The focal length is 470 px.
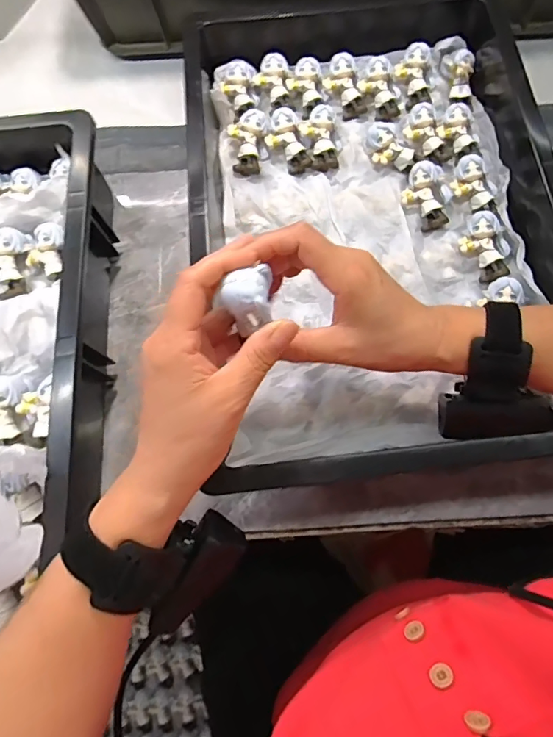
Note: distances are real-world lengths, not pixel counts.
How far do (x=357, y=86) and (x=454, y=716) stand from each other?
1.599ft

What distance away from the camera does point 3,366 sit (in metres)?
0.383

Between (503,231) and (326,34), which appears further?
(326,34)

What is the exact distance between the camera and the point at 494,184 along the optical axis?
0.402 meters

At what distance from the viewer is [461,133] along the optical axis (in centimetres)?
40.1

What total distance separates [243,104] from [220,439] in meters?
0.350

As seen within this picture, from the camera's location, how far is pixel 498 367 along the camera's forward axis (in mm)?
274

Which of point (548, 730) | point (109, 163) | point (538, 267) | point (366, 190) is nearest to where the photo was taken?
point (548, 730)

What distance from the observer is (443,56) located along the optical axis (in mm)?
429

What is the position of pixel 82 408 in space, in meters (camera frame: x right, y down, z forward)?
(-0.133, 0.026, 0.340)

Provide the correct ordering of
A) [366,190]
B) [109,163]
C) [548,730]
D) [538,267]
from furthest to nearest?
[109,163] → [366,190] → [538,267] → [548,730]

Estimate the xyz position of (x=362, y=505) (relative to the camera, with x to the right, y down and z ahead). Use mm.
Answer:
(71, 110, 386)

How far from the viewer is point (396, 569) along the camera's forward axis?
0.788 meters

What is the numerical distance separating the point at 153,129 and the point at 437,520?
0.469 meters

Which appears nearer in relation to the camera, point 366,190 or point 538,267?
point 538,267

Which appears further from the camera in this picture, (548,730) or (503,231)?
(503,231)

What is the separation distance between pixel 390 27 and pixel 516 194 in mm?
222

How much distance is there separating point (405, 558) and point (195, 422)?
0.667m

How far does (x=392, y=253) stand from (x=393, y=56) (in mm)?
214

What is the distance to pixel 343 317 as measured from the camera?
267mm

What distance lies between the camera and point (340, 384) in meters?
0.381

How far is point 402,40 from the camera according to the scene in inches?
17.51

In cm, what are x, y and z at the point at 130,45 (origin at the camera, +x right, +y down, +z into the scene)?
(-16.2, -36.3, 50.2)
